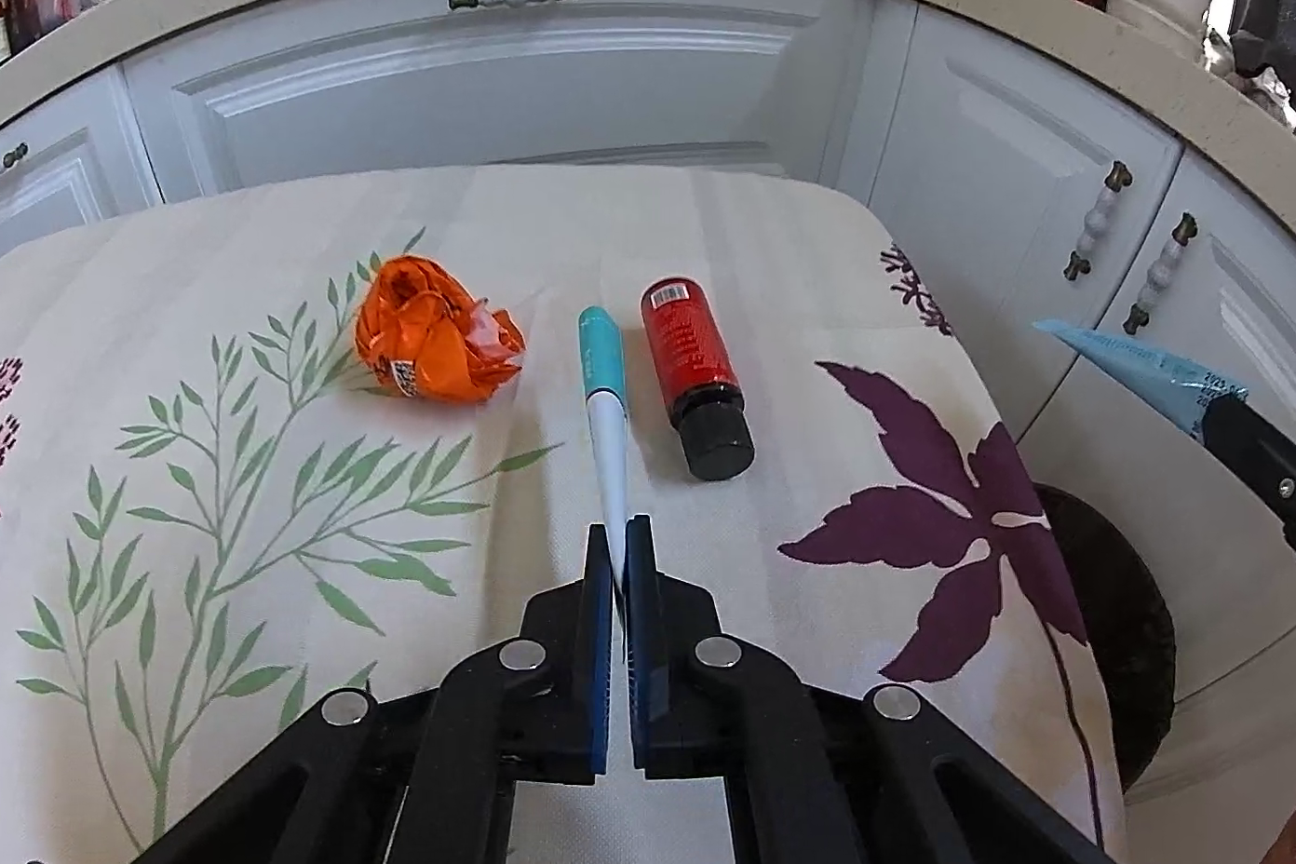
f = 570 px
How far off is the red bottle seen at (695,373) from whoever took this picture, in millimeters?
Relative to the camera, the red bottle seen at (695,373) sits at a depth of 168 millimeters.

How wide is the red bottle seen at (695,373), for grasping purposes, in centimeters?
The span of the red bottle seen at (695,373) from edge to edge is 2.3 centimeters.

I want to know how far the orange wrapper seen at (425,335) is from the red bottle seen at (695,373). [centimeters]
Taking depth into account, the orange wrapper seen at (425,335) and the red bottle seen at (695,373) are 8.1 centimeters apart.

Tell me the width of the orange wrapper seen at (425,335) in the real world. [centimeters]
The width across the orange wrapper seen at (425,335) works out to 3.9 centimeters.

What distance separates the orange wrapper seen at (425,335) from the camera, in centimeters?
The orange wrapper seen at (425,335) is at a depth of 16.3 centimeters.

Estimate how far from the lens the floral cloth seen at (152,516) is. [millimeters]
The z-distance from the camera to the floral cloth seen at (152,516) is 141 millimeters.

